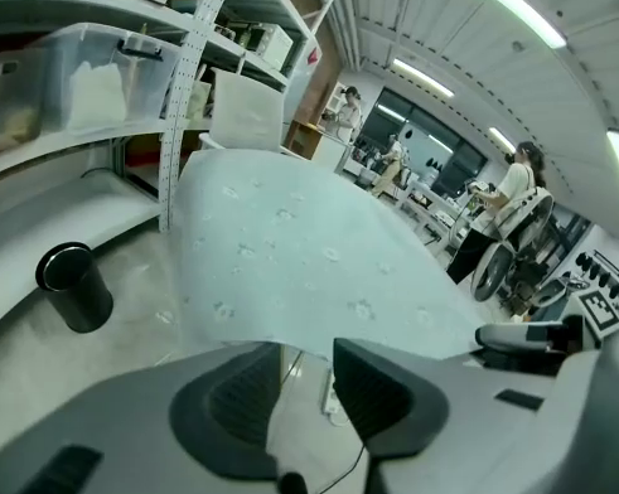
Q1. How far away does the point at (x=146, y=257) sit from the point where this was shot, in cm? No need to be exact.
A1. 76cm

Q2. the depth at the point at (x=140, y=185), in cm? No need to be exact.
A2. 91cm

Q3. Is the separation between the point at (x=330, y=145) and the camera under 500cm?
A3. yes

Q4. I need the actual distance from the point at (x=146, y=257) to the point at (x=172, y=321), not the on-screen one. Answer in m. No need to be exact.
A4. 0.38m

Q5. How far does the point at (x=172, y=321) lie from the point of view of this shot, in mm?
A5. 621mm

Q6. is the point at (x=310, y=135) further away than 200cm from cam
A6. yes

